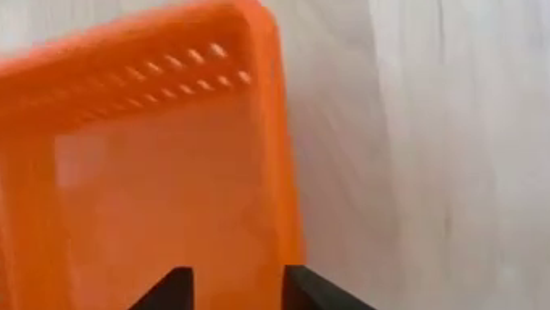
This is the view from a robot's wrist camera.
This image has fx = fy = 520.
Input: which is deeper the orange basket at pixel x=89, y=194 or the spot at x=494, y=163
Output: The orange basket at pixel x=89, y=194.
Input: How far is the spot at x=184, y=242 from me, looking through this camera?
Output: 19.8 centimetres.
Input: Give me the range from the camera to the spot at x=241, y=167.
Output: 19.4 centimetres.
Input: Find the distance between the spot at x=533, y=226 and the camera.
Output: 17.4 centimetres.
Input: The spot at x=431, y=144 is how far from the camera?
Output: 18.2 centimetres.
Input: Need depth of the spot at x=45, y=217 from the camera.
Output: 21.3 centimetres.
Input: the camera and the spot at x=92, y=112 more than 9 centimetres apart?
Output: Yes.
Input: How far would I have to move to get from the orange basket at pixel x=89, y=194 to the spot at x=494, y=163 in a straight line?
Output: 14.8 centimetres.
